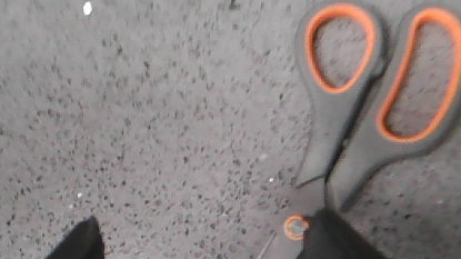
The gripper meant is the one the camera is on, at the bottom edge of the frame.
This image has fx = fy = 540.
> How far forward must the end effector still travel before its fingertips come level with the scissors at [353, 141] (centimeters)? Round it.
12
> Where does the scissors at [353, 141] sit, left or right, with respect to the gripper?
right
